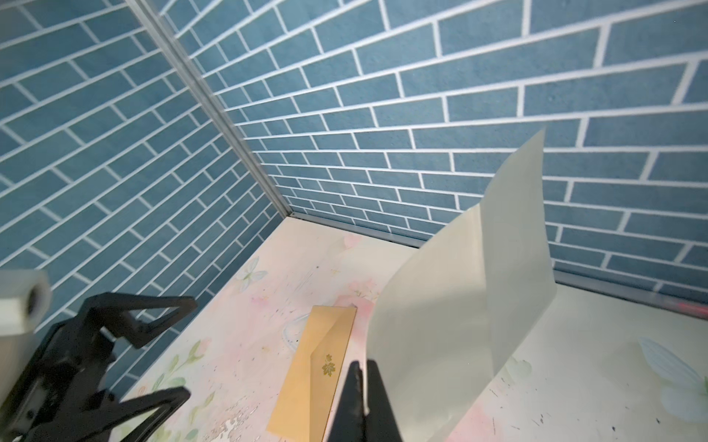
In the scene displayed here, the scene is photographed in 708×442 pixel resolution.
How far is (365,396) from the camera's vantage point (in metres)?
0.075

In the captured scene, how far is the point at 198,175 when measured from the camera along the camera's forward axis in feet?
2.261

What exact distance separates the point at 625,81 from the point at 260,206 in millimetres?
853

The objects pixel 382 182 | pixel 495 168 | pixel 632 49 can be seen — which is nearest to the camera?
pixel 632 49

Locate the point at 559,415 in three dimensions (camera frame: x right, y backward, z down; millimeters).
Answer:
(250, -311, 215)

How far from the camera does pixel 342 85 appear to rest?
0.421m

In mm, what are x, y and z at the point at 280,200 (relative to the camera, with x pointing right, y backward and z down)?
(-279, -874, -102)

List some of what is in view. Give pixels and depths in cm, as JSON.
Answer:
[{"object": "golden-tan envelope", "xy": [310, 378], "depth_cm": 45.5}]

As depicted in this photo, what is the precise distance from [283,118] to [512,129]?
463 mm

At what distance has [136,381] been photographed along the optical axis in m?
0.646

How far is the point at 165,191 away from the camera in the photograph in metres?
0.636

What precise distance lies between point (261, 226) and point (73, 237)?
430 millimetres

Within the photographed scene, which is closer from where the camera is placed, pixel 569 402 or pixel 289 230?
pixel 569 402

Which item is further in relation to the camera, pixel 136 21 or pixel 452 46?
pixel 136 21

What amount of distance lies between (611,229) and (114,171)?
0.932 m

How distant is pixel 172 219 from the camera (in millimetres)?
657

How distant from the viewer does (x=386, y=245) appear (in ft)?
1.982

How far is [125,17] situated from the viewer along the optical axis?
0.539 metres
